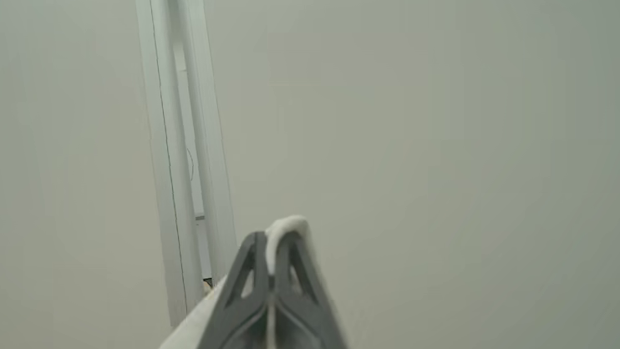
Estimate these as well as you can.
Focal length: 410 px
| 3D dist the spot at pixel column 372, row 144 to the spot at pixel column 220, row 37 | 20.2 centimetres |
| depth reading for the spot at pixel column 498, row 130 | 42.3 centimetres |
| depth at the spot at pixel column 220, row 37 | 44.4 centimetres |
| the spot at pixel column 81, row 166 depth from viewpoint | 41.2 centimetres |
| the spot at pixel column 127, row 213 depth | 40.4 centimetres |
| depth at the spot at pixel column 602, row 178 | 41.2 centimetres |
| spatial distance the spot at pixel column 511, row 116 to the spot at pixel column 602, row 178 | 9.9 centimetres |
